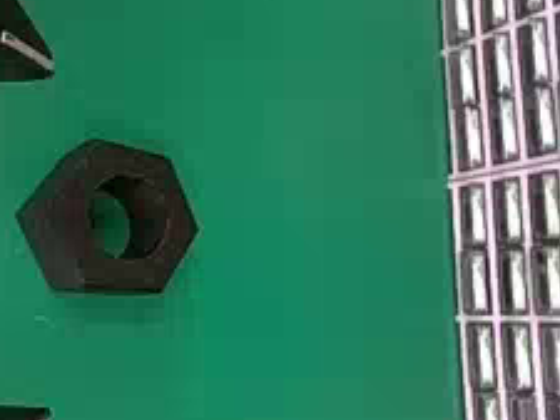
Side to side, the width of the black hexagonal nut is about 9.3 centimeters.
